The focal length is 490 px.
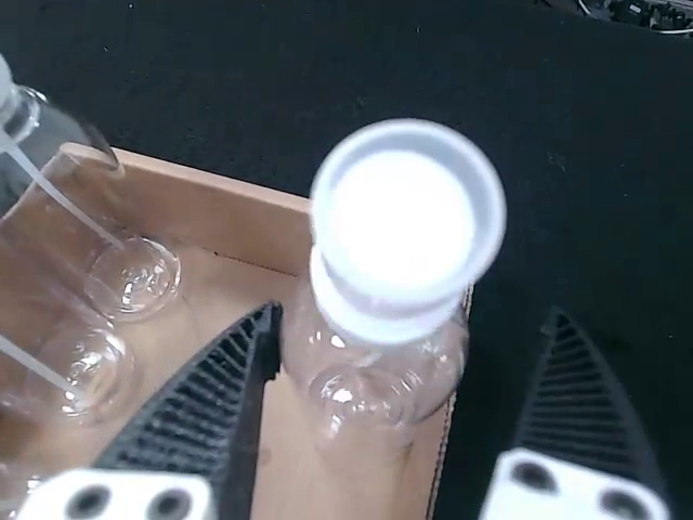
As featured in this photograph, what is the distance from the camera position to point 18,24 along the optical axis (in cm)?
29.0

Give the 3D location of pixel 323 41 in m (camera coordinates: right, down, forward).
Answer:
(-0.009, -0.119, 0.277)

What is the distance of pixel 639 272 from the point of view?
20.5 centimetres

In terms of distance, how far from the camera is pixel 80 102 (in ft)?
0.844

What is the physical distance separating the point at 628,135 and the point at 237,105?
0.193 metres

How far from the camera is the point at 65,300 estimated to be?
203mm

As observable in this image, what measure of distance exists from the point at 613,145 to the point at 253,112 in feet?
0.579

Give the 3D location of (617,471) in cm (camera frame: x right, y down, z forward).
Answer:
(4.1, 3.2, 7.2)

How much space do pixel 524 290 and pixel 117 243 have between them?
0.174 meters

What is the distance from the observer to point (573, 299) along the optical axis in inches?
7.90

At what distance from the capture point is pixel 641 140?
0.771 ft

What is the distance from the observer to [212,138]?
0.808 feet

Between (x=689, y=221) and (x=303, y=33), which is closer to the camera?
(x=689, y=221)

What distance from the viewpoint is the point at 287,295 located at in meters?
0.204

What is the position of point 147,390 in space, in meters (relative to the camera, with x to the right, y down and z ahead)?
(-0.074, 0.053, 0.190)

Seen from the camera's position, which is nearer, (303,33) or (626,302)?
(626,302)

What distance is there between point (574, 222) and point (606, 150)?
0.045 meters

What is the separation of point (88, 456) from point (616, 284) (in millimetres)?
215

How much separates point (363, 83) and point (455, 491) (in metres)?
0.196

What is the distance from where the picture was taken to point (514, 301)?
201 mm

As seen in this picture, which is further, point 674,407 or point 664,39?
point 664,39
